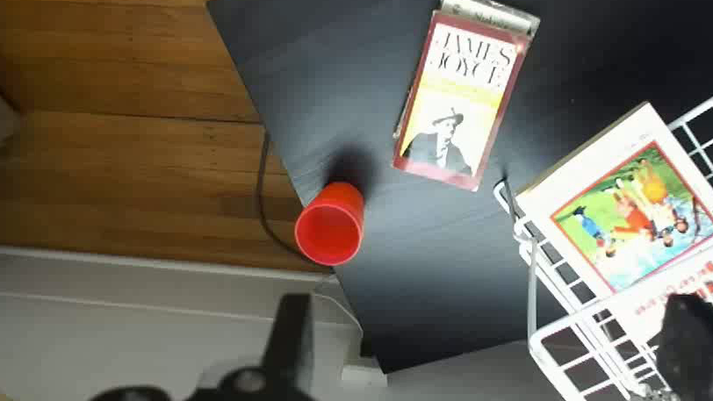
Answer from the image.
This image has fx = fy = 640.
### The red cup seen at (331,225) is how far from the camera? Roughly is fine. Say it as you would aloud.
Eight hundred two millimetres.

### The spot at (364,181) is how far from the camera? Roughly is fine. Say it as you would aloud.
Eight hundred nineteen millimetres.

### The spot at (632,229) is how far from the camera? Roughly is fine. Say it as you would aloud.
Five hundred eighty-eight millimetres.

### The spot at (598,290) is how far from the camera? Roughly is fine. Say it as you would aloud.
Six hundred fourteen millimetres.

### The spot at (138,396) is how far from the camera? Roughly is fine. Say it as you would aloud.
One hundred four millimetres.

